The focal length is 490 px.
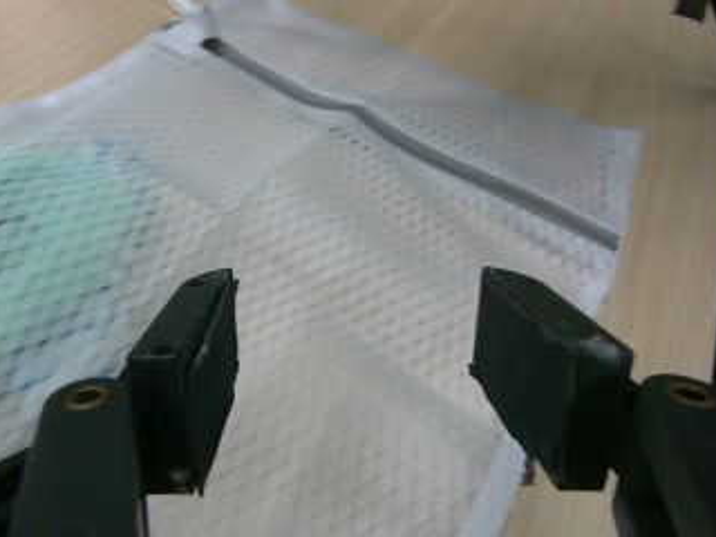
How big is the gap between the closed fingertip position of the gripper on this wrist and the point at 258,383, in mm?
84

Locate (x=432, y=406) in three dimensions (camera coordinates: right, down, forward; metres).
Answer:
(0.028, 0.052, 0.185)

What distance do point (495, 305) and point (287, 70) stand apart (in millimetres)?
245

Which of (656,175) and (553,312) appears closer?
(553,312)

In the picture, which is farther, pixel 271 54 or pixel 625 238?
pixel 271 54

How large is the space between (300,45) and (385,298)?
7.59 inches

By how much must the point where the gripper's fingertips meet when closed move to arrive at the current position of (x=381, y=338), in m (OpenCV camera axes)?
(0.008, 0.021, 0.083)

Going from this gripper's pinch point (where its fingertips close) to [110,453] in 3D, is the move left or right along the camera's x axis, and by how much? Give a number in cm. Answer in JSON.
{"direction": "left", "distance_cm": 3.0}

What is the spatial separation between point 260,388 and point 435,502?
72mm

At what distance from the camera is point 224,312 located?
0.295 ft

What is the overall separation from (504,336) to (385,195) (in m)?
0.159

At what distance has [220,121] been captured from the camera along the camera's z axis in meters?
0.259

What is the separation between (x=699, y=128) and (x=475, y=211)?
16.9 centimetres

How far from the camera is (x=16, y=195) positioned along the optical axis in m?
0.195

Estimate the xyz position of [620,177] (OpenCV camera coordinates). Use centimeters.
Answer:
(14.1, -4.9, 27.1)

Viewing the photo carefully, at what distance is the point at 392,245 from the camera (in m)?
0.226

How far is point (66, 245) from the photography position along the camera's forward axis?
18.9 centimetres

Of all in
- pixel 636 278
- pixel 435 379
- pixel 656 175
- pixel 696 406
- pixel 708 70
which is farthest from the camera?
pixel 708 70

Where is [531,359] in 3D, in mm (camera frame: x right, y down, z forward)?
(29, 15, 84)

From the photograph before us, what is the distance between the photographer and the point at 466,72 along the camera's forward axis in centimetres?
31.5

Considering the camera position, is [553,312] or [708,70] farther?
[708,70]

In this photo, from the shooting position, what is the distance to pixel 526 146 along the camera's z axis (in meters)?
0.276

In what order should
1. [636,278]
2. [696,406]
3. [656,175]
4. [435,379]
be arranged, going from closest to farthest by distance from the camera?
[696,406] < [435,379] < [636,278] < [656,175]

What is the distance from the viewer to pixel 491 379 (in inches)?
3.86

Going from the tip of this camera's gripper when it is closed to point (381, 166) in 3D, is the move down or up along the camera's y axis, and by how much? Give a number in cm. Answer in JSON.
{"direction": "up", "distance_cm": 6.0}

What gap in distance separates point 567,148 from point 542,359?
23.1 cm

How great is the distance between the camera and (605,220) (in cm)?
25.1
